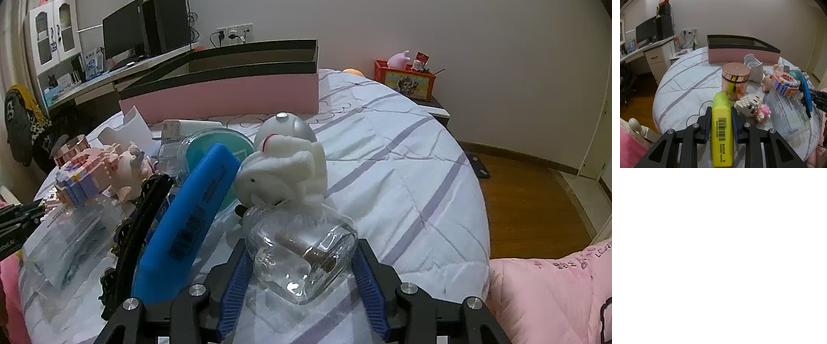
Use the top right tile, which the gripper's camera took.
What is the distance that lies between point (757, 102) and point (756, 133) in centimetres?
4.5

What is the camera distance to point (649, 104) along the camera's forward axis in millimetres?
852

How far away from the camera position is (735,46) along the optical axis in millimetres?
234

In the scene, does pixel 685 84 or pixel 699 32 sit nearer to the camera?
pixel 685 84

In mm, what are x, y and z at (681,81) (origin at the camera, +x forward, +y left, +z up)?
(163, 88, 5)

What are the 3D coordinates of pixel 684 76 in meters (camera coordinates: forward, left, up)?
(0.177, 0.087, 0.018)

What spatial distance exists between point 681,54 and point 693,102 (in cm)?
116.8

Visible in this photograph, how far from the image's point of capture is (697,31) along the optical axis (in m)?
1.13

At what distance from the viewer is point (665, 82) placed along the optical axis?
15.8cm

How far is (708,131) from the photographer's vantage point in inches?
2.97

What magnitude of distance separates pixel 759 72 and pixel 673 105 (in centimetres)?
17.3

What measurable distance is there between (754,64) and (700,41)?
133.0cm

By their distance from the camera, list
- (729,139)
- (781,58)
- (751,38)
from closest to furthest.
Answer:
(729,139), (781,58), (751,38)

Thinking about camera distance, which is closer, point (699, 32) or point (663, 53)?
point (663, 53)

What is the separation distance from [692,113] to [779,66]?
8.28 inches

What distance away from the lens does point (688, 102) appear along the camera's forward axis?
0.404 feet

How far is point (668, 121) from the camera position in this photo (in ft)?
0.31

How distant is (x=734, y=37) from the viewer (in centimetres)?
41.9

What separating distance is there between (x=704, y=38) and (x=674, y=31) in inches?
21.67

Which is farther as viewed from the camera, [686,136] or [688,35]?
[688,35]

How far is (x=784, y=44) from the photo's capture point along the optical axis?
55.61 inches

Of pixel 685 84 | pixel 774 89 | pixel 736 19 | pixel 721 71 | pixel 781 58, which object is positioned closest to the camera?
pixel 774 89

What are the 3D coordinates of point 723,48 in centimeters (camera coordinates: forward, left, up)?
(23.0, -0.1, 10.3)
